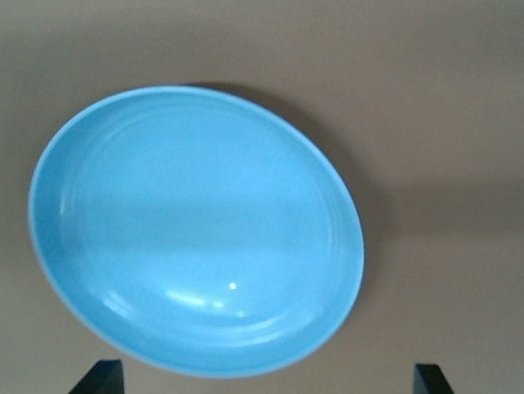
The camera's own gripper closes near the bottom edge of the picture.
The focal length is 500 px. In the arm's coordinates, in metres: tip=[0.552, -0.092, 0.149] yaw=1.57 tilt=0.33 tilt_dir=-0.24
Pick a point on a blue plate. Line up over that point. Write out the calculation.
Blue plate: pixel (196, 232)
Where the gripper would land: (303, 198)
Gap right in the image ≈ -0.067 m
Gap up in the image ≈ -0.026 m
Image right, in the arm's axes = (cos(yaw), sin(yaw)) = (cos(1.57), sin(1.57)) = (0.001, 1.000)
Image up, in the arm's axes = (-sin(yaw), cos(yaw)) = (-1.000, 0.001)
Move = gap right · image right + gap up · image up = -0.067 · (0.001, 1.000) + (-0.026) · (-1.000, 0.001) = (0.026, -0.067) m
Goal = tip + move = (0.552, -0.092) + (0.026, -0.067) = (0.578, -0.159) m
Distance to move = √(0.026² + (-0.067)²) = 0.072 m
Lined up already (within 0.02 m)? 0.072 ≥ 0.02, so no
